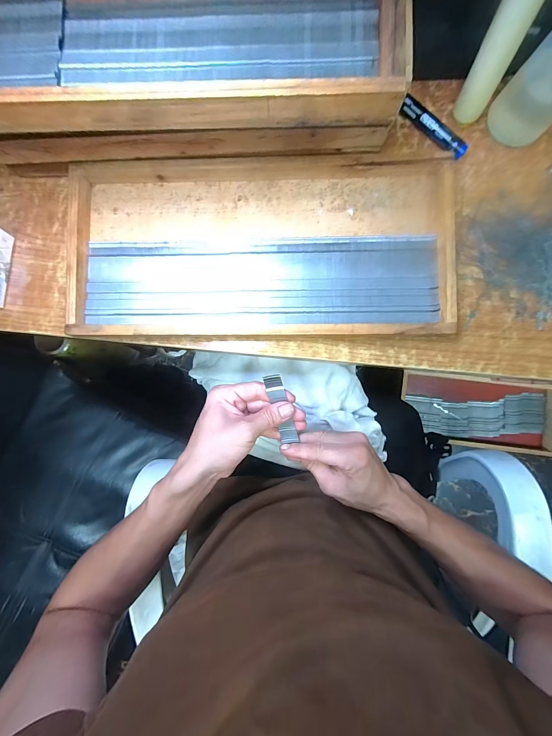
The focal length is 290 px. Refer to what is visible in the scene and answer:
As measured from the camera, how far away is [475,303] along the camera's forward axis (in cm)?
33.0

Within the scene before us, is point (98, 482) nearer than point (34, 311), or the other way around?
point (34, 311)

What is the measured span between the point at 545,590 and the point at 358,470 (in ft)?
0.784

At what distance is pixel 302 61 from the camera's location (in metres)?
0.235

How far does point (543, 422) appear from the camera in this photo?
2.764 feet

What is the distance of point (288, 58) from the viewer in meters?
0.236

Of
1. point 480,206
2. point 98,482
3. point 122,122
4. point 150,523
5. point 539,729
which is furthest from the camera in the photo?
point 98,482

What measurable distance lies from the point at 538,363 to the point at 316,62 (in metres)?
0.368

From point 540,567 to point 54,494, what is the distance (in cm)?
94.9

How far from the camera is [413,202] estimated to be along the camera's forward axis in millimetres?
333

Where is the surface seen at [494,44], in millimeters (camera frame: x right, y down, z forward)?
(206, -304, 271)

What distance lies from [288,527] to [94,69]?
48.9 centimetres

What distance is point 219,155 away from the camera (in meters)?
0.314

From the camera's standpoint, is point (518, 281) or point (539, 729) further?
point (518, 281)

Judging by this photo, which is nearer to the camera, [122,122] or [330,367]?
[122,122]

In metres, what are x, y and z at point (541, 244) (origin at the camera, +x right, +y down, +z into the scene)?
(0.296, -0.137, 0.322)

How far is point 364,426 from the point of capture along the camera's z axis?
38.8cm

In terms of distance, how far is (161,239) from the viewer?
13.50 inches

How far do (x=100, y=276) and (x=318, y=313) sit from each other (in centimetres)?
26.2

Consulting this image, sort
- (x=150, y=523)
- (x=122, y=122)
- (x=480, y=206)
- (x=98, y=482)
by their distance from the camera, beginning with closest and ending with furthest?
(x=122, y=122) → (x=150, y=523) → (x=480, y=206) → (x=98, y=482)

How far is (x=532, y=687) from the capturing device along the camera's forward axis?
19.8cm

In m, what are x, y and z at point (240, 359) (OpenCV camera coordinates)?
(-0.054, -0.012, 0.442)

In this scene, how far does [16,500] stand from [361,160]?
3.235 feet
